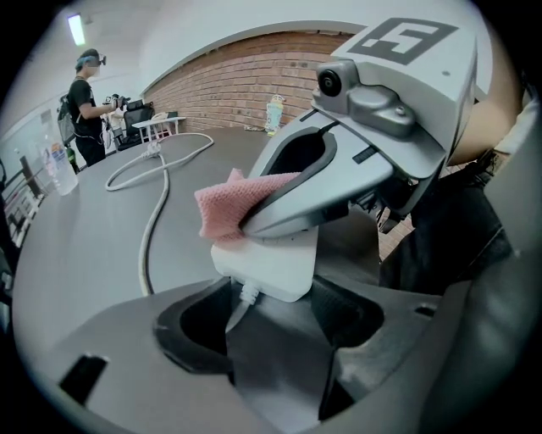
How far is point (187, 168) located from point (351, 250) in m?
0.334

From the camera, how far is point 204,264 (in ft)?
0.360

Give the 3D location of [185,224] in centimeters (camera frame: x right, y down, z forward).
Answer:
(-10.6, 1.1, 13.8)

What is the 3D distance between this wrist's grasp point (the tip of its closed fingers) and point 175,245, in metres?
0.113

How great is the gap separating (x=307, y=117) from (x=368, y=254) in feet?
0.608

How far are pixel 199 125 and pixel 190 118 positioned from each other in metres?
0.239

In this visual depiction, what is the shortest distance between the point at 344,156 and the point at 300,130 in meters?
0.052

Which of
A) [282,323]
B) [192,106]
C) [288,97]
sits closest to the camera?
[282,323]

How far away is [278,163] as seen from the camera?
0.113 meters

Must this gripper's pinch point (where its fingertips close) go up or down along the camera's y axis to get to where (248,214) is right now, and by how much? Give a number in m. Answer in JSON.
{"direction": "up", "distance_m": 0.054}

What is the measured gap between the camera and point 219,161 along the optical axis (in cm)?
28.0

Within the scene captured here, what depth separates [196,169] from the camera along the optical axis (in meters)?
0.236

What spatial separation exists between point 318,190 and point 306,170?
2.0 cm

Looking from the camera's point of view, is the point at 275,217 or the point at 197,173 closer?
the point at 275,217

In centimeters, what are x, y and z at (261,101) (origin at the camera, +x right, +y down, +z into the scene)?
(-7.9, -79.7, 72.1)

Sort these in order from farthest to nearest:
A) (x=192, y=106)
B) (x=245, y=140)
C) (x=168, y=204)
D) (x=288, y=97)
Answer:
(x=192, y=106) > (x=288, y=97) > (x=245, y=140) > (x=168, y=204)

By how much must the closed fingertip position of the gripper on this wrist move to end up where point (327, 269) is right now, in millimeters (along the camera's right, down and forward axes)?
(51, 6, 17)

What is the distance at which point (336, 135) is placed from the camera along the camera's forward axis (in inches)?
3.43

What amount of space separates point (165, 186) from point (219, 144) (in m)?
0.287

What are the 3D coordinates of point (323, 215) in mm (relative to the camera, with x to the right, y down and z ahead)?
(37, 0, 91)

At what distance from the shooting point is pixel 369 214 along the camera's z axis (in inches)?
8.71

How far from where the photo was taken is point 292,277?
0.291 ft

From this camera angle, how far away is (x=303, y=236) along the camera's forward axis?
11.9 cm

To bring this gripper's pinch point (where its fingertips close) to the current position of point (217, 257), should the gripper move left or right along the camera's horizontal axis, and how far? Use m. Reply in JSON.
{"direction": "left", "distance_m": 0.050}

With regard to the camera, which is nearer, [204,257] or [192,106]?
[204,257]

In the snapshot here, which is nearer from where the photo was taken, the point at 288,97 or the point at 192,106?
the point at 288,97

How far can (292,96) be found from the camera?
1.997ft
